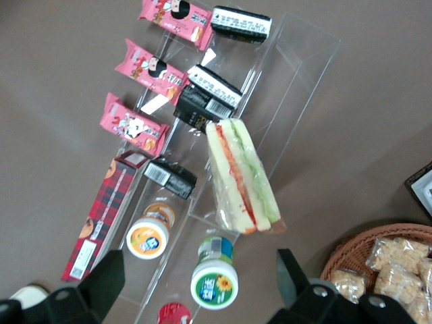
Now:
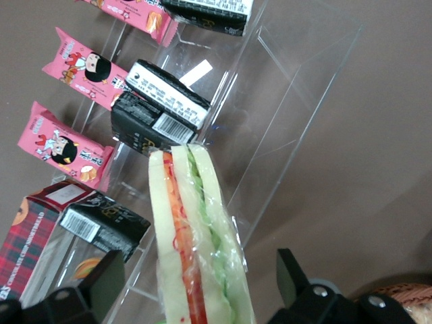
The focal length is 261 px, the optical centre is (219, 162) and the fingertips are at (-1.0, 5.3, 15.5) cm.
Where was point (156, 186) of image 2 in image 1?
[213, 143]
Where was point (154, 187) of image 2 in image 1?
[212, 144]
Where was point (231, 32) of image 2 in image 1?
[254, 43]
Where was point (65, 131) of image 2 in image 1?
[133, 114]
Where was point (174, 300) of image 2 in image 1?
[234, 198]
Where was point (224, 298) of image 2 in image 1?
[260, 196]
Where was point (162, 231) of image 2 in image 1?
[222, 166]
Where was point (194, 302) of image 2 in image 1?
[244, 197]
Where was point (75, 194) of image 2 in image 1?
[140, 159]
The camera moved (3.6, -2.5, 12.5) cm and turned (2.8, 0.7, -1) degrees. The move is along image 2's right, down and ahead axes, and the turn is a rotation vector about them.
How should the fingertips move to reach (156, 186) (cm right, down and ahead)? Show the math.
In image 1: (213, 143)
Lens distortion: small
Without the rotation = (213, 143) rotated by (-2.8, -0.7, 1) degrees = (210, 156)
Parallax in x = 210 - 156 = 54 px
Pixels from centre = 210 - 219 = -9 px
Depth = (focal length * move right - pixels from centre * move ahead) / parallax = (261 * 3.6 - (-9) * 12.5) / 54 = (939.6 - (-112.5)) / 54 = 1052.1 / 54 = 19.5 cm
Right of the camera = (x - centre x) * depth / focal length = (156 - 219) * 19.5 / 261 = -4.7 cm
Down from the camera = (y - centre y) * depth / focal length = (186 - 162) * 19.5 / 261 = 1.8 cm
From the fingertips = (right, down, depth) - fingertips = (-4.7, 1.8, 19.5) - (-1.0, 5.3, 15.5) = (-3.7, -3.5, 4.0) cm
Between the fingers? no
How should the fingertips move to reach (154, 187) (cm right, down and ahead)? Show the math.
In image 1: (212, 144)
Lens distortion: small
Without the rotation = (212, 144) rotated by (-2.8, -0.7, 1) degrees = (209, 157)
Parallax in x = 209 - 154 = 55 px
Pixels from centre = 209 - 219 = -10 px
Depth = (focal length * move right - pixels from centre * move ahead) / parallax = (261 * 3.6 - (-10) * 12.5) / 55 = (939.6 - (-125)) / 55 = 1064.6 / 55 = 19.4 cm
Right of the camera = (x - centre x) * depth / focal length = (154 - 219) * 19.4 / 261 = -4.8 cm
Down from the camera = (y - centre y) * depth / focal length = (187 - 162) * 19.4 / 261 = 1.9 cm
From the fingertips = (right, down, depth) - fingertips = (-4.8, 1.9, 19.4) - (-1.0, 5.3, 15.5) = (-3.8, -3.4, 3.9) cm
Between the fingers? no
